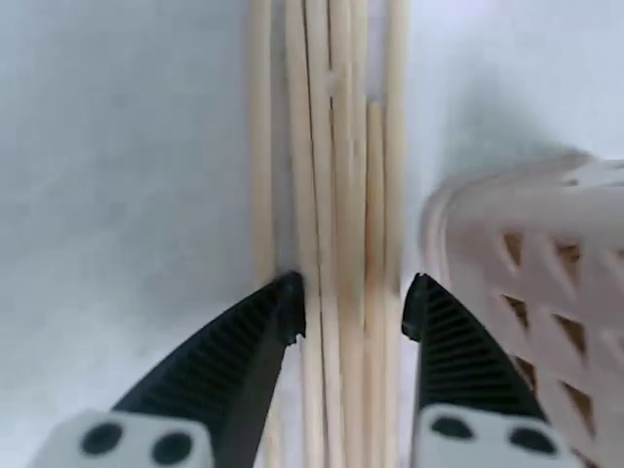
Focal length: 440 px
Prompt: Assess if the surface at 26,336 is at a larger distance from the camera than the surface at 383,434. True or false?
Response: false

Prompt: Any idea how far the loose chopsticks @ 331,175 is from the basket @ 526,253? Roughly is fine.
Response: 62 millimetres

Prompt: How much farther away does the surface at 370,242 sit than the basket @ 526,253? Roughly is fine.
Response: 25 millimetres

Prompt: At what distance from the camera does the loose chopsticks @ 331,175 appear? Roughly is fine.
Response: 140 millimetres

